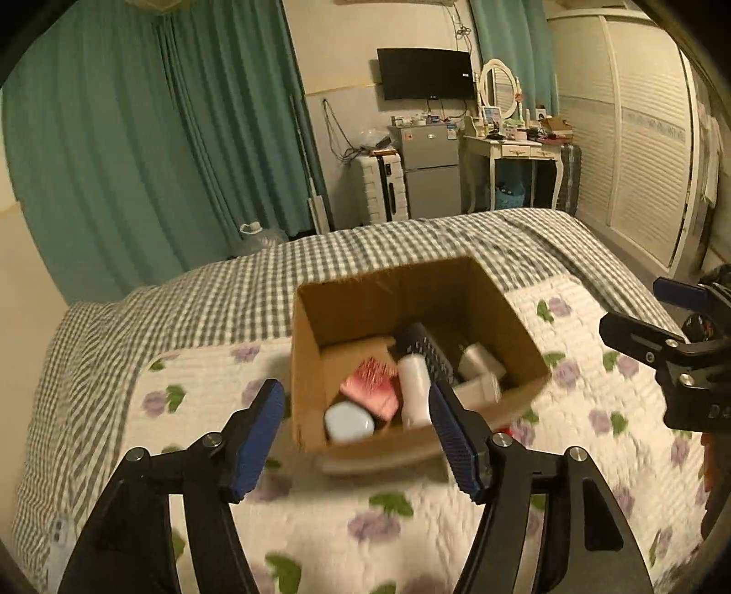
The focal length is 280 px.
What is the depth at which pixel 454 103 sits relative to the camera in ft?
5.312

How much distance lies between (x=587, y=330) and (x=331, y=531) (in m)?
0.424

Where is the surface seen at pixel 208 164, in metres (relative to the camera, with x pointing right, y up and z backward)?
(-1.120, 1.132, -1.719)

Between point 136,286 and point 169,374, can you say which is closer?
point 169,374

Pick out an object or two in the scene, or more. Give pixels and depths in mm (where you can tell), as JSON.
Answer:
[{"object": "open cardboard box", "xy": [310, 347]}, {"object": "pink patterned box", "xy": [372, 388], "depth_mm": 309}, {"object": "white bottle", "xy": [415, 388], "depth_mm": 281}, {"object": "black remote", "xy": [429, 351], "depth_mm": 324}]

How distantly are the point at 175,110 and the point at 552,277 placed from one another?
235.4 cm

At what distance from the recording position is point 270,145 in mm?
1771

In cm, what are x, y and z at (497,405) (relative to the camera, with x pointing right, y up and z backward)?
(10.9, -7.1, -18.7)

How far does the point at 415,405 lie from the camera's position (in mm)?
266

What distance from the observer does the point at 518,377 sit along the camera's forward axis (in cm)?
24.2

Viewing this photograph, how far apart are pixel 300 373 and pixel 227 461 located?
0.579 feet

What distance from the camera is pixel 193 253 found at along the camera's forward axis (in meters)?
1.563

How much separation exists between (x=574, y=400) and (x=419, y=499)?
0.221 meters

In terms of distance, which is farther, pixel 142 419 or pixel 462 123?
pixel 462 123

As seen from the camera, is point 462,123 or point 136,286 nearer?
point 136,286

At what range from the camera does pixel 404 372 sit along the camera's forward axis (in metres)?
0.294

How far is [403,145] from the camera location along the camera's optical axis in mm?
1515

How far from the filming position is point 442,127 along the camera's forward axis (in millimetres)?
1477
